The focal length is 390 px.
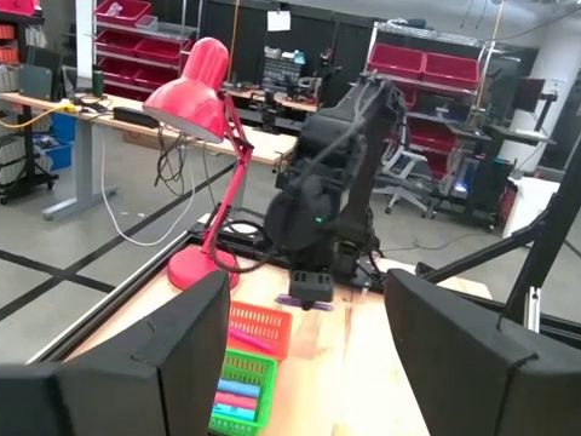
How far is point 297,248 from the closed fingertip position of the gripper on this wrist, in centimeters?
35.7

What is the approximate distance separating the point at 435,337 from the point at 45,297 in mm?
2248

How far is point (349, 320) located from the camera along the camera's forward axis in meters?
0.758

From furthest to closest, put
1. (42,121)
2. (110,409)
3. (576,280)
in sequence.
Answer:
(576,280)
(42,121)
(110,409)

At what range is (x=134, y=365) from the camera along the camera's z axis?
0.056 m

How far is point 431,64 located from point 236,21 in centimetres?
231.7

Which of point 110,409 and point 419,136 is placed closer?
point 110,409

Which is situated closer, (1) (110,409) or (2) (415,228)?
(1) (110,409)

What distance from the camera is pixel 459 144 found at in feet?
12.355

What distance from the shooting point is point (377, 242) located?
0.977 m

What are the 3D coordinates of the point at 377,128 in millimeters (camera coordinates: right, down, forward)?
(144, -149, 665)

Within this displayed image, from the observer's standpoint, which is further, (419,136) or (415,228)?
(419,136)

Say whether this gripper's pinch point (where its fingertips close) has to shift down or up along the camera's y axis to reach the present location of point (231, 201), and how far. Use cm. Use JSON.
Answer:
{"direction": "up", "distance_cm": 5.4}

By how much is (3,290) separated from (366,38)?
159.94 inches

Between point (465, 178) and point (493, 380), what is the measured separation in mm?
4209

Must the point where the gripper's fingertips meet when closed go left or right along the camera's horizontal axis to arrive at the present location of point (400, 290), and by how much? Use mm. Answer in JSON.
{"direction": "right", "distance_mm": 21}

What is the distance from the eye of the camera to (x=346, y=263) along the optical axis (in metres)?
0.871

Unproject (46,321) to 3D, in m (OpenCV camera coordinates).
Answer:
(-1.132, 0.480, 1.757)

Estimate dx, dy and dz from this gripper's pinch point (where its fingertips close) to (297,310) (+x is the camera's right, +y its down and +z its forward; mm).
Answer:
(6, 158, 646)

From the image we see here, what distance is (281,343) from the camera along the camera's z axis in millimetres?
613

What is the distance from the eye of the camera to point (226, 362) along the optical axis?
0.545 metres

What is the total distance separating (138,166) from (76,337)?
11.933ft

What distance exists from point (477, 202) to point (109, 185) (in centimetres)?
343.9

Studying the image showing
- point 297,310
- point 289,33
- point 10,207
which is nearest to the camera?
point 297,310

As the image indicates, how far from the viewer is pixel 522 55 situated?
3.872 m

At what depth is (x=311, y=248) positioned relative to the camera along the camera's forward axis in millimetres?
511

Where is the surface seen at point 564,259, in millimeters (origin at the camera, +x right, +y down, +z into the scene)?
(2473, 378, 3604)
